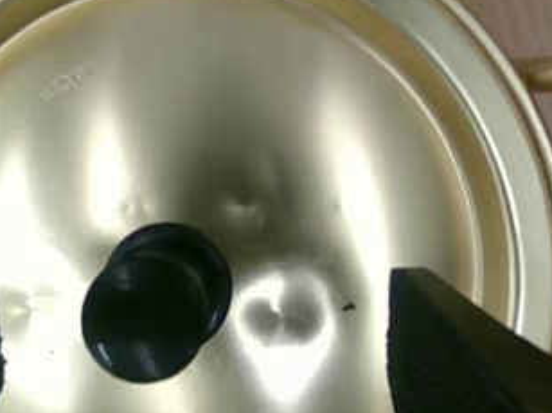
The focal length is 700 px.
- Camera distance of the point at 150,189? I need it in inches. Number only.
= 6.9
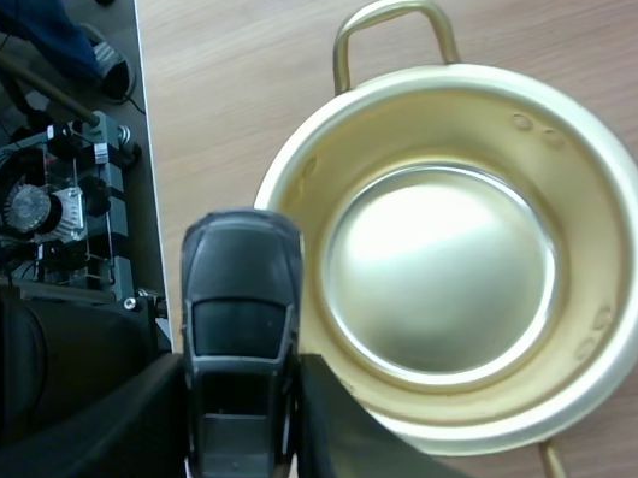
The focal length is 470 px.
- Camera distance of the dark car at 241,348? I need it in inches. Number only.
= 3.9
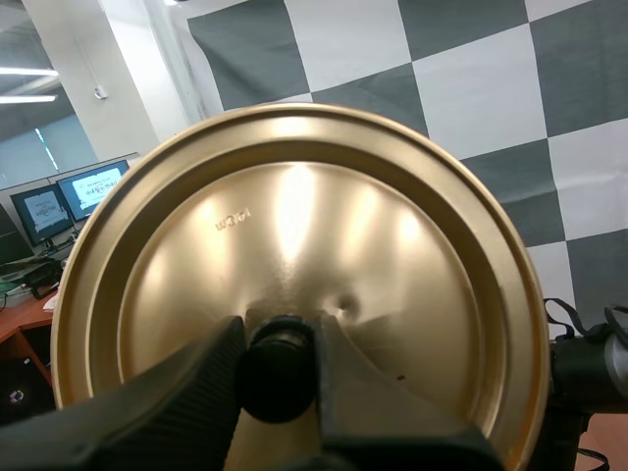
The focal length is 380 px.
- Camera distance of the point at 512,119? I need it in inches. Number only.
= 21.8
